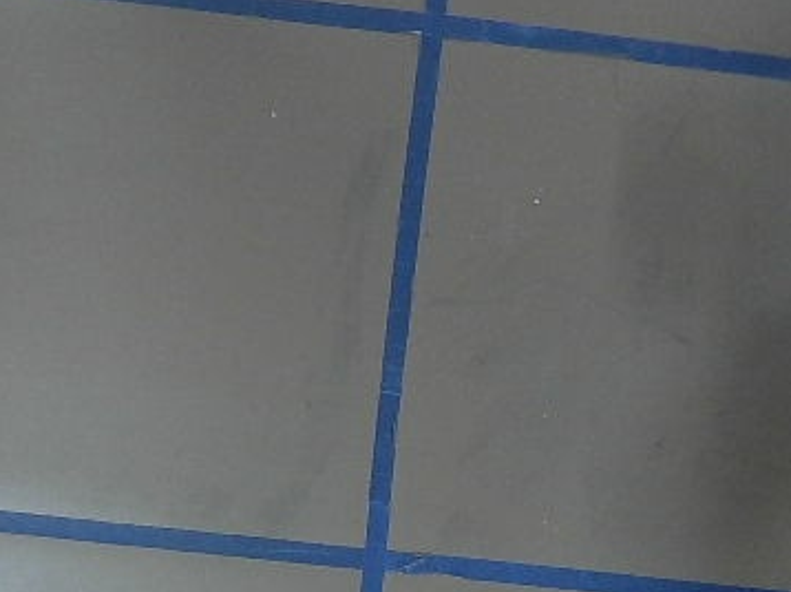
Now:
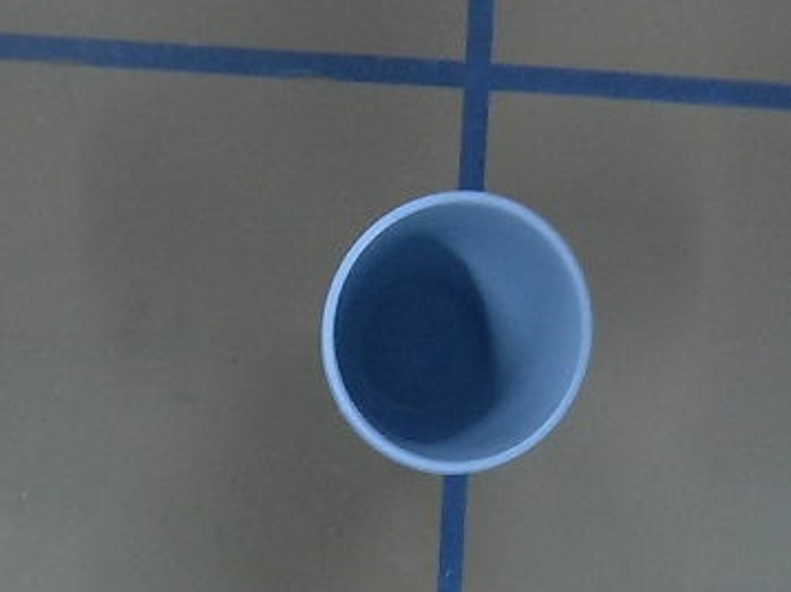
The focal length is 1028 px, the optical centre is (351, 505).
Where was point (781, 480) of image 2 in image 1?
out of view
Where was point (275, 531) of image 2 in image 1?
[749, 460]
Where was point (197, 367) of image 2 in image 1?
[699, 316]
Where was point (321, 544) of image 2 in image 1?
[787, 474]
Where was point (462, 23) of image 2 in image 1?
out of view
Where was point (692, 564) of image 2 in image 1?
out of view
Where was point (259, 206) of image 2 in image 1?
[764, 184]
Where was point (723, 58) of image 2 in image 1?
out of view
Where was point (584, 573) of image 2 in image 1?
out of view
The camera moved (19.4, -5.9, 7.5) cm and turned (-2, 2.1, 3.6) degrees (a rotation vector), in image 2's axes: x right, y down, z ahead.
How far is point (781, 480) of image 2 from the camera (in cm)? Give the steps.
In image 1: out of view, so can't triangulate
Estimated depth ~ 41.3 cm
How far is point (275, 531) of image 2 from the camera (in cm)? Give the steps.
In image 1: (749, 460)
Lens distortion: small
Without the rotation = (749, 460) rotated by (2, -2.1, -3.6) degrees = (703, 401)
Disparity in x = 703 - 275 = 428 px
Pixels from centre = 703 - 351 = 352 px
Depth = (focal length * move right - pixels from centre * move ahead) / disparity = (1028 * 19.4 - 352 * 7.5) / 428 = (19943.2 - 2640) / 428 = 17303.2 / 428 = 40.4 cm
